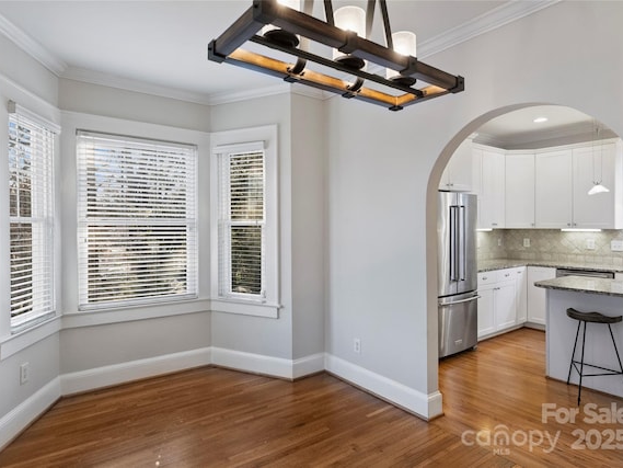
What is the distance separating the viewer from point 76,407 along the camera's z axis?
3120 millimetres

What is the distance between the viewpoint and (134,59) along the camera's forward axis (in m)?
3.16

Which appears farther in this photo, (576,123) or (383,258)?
(576,123)

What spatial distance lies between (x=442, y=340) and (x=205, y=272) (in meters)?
2.64

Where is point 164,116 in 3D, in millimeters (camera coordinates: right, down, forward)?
(-1460, -1164, 3811)

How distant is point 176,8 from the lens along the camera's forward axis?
2437mm

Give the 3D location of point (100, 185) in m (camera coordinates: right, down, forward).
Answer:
(-1.92, -0.44, 3.47)

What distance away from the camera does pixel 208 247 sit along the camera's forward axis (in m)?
4.03

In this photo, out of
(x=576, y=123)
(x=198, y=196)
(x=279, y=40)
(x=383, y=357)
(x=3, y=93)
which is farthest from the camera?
(x=576, y=123)

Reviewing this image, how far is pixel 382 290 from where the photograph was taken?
3.29 m

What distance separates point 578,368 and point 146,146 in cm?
454

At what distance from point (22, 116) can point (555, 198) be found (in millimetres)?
6124

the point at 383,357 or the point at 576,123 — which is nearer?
the point at 383,357

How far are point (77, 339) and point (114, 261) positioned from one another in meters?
0.74

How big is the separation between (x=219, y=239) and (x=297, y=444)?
2.15 meters

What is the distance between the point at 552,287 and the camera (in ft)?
11.9

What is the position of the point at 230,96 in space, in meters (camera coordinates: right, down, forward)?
(-0.83, -1.39, 3.91)

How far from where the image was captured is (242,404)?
10.4 feet

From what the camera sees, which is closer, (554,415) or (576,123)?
(554,415)

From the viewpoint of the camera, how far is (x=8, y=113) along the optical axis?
2610 millimetres

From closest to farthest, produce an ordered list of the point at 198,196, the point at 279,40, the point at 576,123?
1. the point at 279,40
2. the point at 198,196
3. the point at 576,123

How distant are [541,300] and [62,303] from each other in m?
5.72

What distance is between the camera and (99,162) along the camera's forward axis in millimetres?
3464
